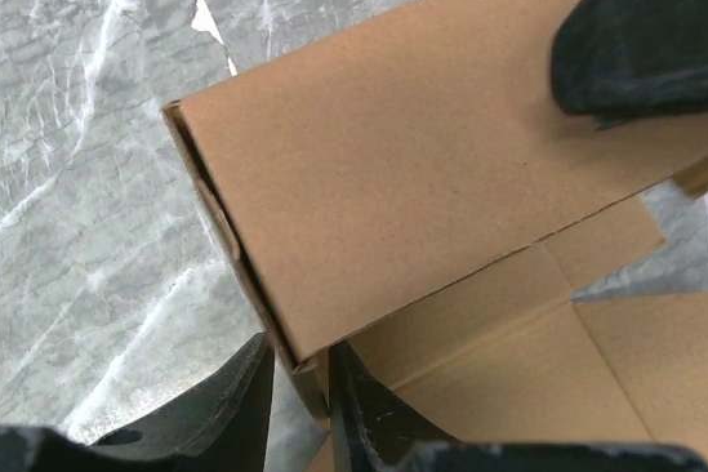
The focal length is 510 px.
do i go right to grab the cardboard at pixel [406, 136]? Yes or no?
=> yes
